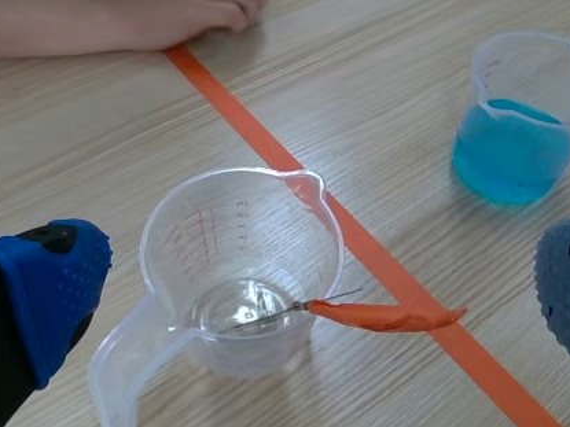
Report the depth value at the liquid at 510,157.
Close to 13.3 inches.
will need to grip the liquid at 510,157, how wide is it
I'd say 2.7 inches.
